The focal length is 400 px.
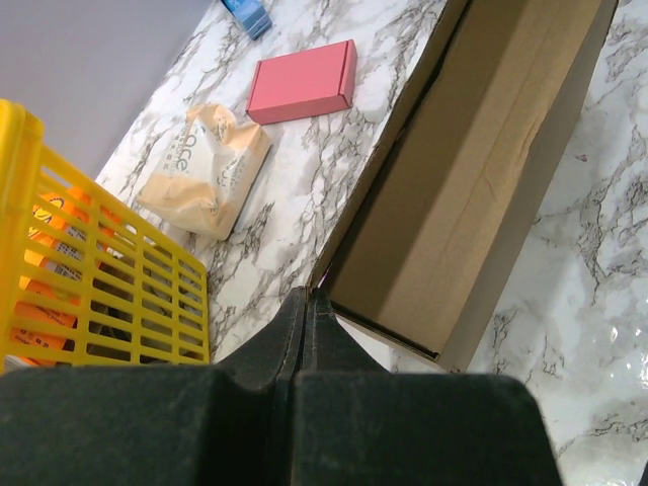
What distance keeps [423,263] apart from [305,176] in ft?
0.992

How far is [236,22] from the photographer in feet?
1.978

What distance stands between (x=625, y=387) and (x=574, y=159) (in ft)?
0.605

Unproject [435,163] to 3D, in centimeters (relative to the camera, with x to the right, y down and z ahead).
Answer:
(4.7, -3.6, 17.0)

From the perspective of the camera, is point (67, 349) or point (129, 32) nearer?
point (67, 349)

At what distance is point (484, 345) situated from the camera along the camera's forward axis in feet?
1.029

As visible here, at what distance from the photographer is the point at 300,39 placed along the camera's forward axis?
0.530m

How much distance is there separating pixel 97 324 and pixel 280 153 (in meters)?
0.278

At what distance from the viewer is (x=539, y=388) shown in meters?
0.290

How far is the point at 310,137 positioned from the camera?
0.461m

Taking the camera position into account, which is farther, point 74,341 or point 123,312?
point 123,312

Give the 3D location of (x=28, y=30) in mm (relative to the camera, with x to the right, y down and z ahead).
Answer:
(-362, -264, 478)

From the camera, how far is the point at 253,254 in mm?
433

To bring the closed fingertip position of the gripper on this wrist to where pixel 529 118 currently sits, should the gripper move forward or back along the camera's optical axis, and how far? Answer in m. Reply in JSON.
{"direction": "forward", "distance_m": 0.020}

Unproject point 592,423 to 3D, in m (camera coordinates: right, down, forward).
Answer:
(0.184, 0.121, 0.271)

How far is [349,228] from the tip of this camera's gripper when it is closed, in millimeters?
35

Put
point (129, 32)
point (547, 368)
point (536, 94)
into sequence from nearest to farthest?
point (536, 94)
point (547, 368)
point (129, 32)

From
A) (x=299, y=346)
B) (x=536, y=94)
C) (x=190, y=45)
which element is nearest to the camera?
(x=299, y=346)

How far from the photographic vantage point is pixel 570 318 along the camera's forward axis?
298mm

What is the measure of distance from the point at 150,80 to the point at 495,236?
63.5 centimetres

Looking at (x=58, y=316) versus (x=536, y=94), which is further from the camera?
(x=58, y=316)

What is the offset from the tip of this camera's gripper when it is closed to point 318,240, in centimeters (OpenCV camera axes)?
(-0.2, -2.6, 25.8)

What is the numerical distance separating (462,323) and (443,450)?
0.150 m

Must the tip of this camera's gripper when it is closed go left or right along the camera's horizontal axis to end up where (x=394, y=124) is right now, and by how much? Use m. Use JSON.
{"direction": "right", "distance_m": 0.035}

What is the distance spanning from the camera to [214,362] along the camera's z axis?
15.91 inches

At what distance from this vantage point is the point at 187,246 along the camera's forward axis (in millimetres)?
475
